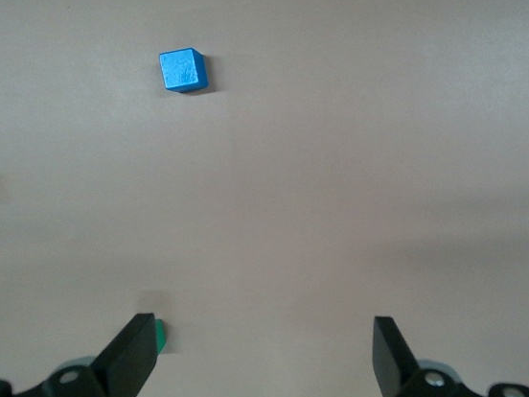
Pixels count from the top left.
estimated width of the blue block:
6.2 centimeters.
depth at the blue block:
50.6 centimeters.
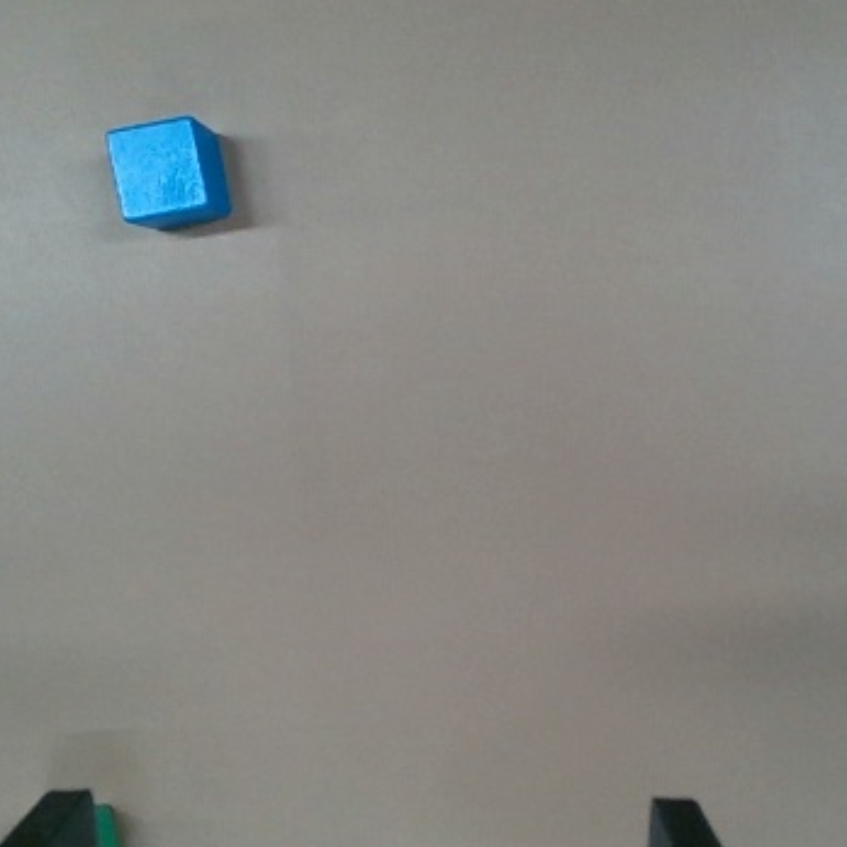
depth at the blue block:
50.6 centimeters.
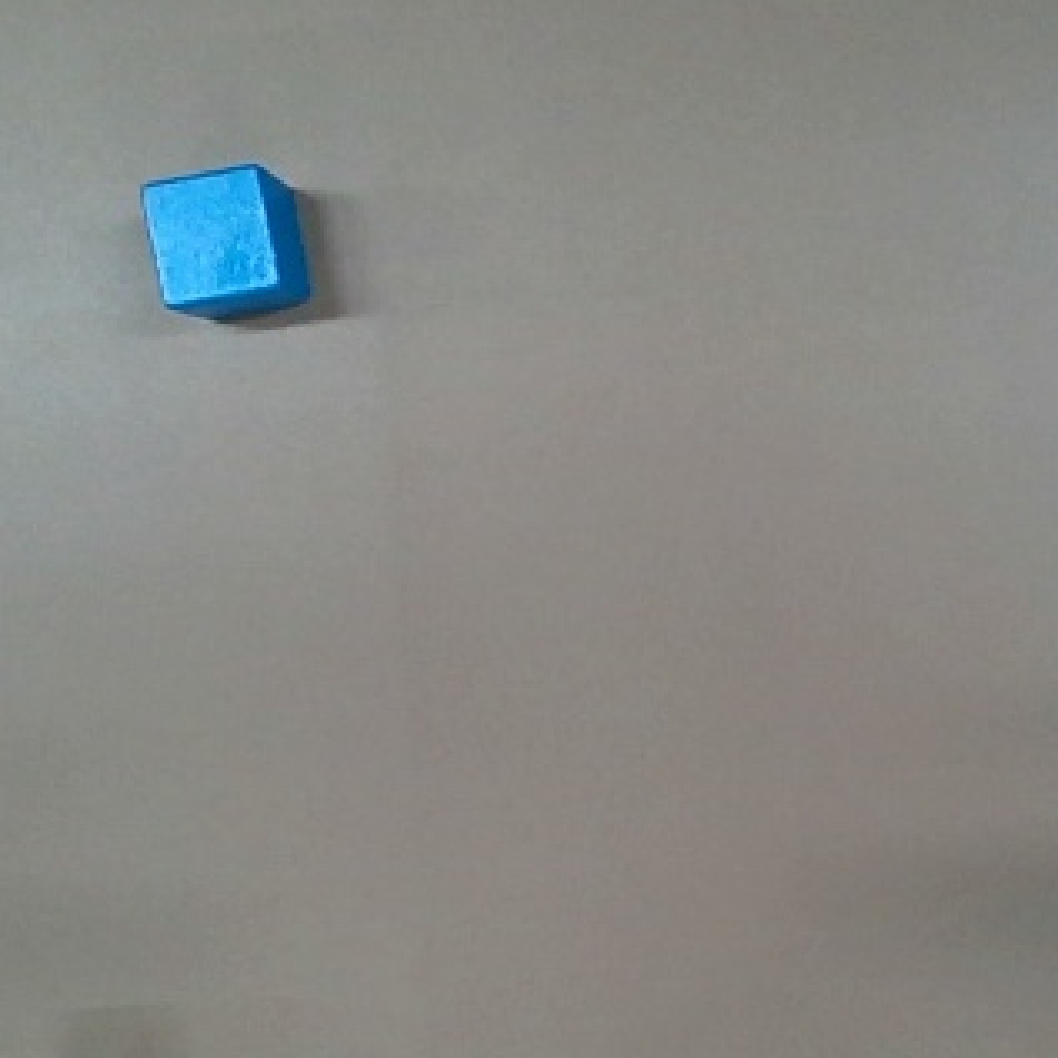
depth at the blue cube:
50.6 centimeters.
